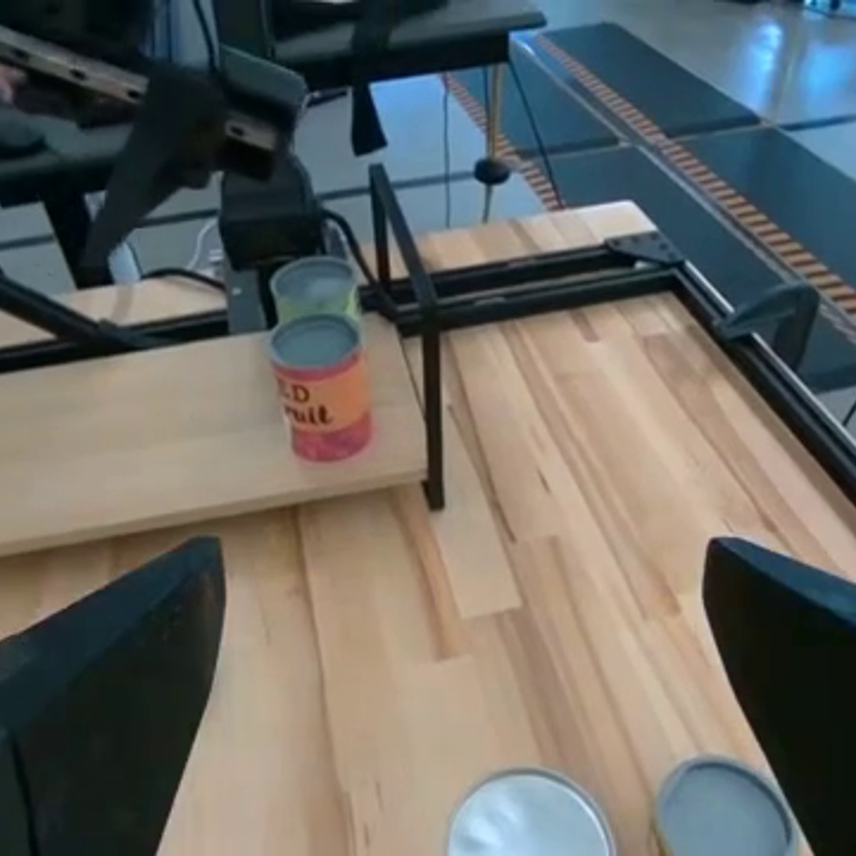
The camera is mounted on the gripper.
What's the lateral misalignment of the small can at (317, 341) relative to the jaws?

left: 6.8 cm

What's the approach-axis offset to the small can at (317, 341) from the fingertips?

approx. 41.8 cm

